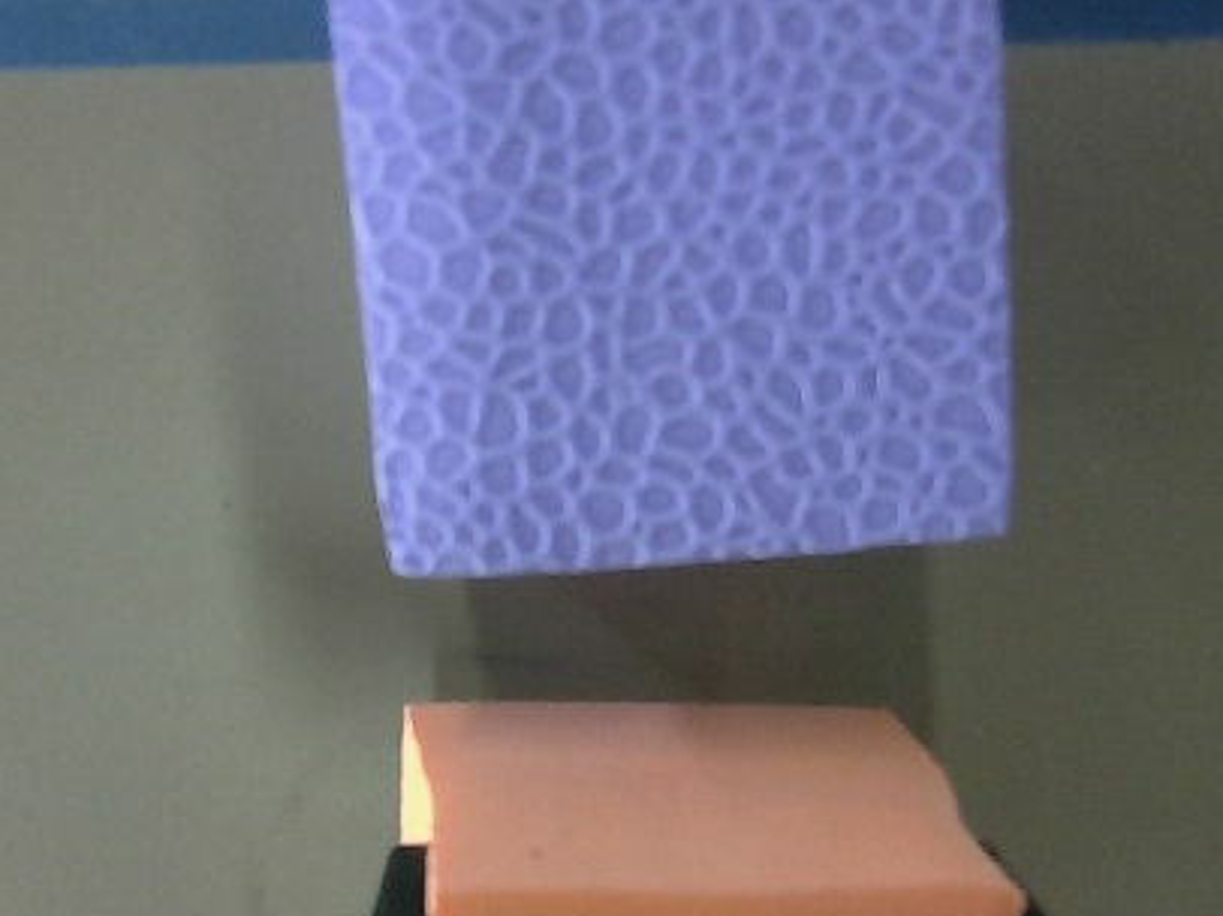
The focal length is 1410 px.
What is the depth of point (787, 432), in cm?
12.8
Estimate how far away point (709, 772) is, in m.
0.16
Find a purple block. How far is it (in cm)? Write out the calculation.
Pixel: (676, 137)
Opposite edges: (358, 256), (1003, 197)
Size in the image = sqrt((1003 - 358)^2 + (256 - 197)^2) = 648 px
Physical size ≈ 5.7 cm
Distance from the camera = focal length * physical size / size in the image = 1410 * 5.7 / 648 = 12.4 cm
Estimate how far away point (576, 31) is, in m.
0.12
